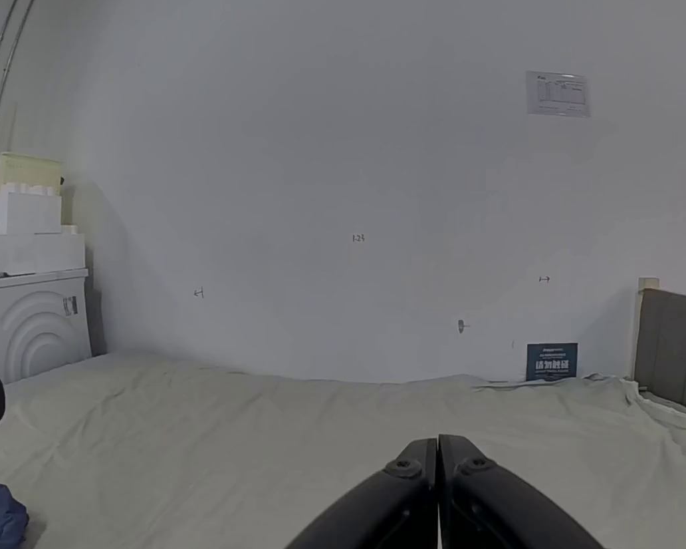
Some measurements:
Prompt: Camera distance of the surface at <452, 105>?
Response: about 1135 mm

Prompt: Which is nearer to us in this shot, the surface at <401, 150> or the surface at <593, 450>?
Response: the surface at <593, 450>

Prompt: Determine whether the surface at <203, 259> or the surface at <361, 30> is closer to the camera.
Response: the surface at <361, 30>

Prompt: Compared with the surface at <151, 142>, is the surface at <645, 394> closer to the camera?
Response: yep

